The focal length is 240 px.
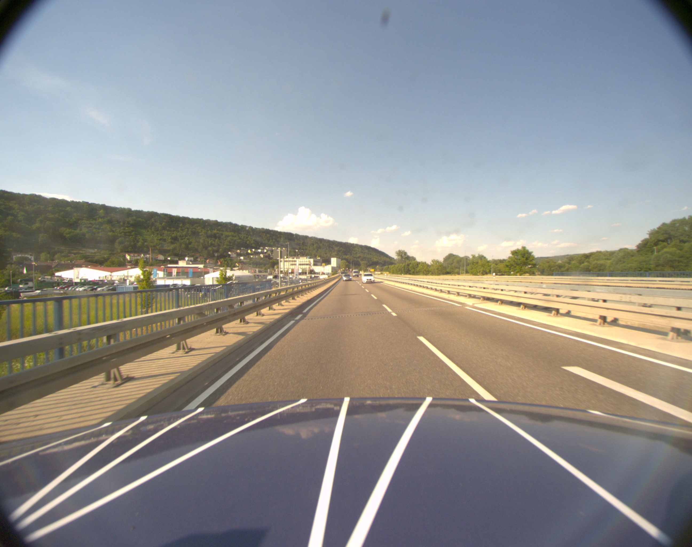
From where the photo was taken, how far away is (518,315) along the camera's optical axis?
924 centimetres

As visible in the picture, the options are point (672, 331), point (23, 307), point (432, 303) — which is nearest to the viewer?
point (672, 331)

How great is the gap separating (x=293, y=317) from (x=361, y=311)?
3.95 meters

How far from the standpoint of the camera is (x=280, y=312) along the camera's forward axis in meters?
10.3

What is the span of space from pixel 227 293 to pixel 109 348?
5537 mm

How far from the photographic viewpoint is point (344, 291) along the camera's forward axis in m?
22.4

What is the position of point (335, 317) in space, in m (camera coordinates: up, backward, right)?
(-1.58, -9.44, -0.47)

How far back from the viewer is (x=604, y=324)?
5639 millimetres

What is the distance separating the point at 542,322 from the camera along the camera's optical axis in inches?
310

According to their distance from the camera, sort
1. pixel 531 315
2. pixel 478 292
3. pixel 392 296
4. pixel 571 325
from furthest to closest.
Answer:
pixel 392 296 → pixel 478 292 → pixel 531 315 → pixel 571 325

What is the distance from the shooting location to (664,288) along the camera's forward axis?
12940 mm

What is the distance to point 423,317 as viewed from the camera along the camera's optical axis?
32.1 ft

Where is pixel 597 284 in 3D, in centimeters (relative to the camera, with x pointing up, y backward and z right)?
(-57, -1780, 1835)

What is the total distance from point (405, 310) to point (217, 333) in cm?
857

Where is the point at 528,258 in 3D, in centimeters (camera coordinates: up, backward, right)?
(325, -4580, 3411)

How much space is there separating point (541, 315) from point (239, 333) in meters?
10.3

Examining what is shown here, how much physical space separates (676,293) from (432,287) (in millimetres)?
12204

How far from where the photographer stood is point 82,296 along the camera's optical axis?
43.0 m

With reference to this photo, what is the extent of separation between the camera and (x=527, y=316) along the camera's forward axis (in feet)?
28.3

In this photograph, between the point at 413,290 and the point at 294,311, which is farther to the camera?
the point at 413,290

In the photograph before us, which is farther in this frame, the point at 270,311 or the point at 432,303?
the point at 432,303

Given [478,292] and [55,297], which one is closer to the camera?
[478,292]

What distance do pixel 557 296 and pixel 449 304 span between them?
4.88 meters
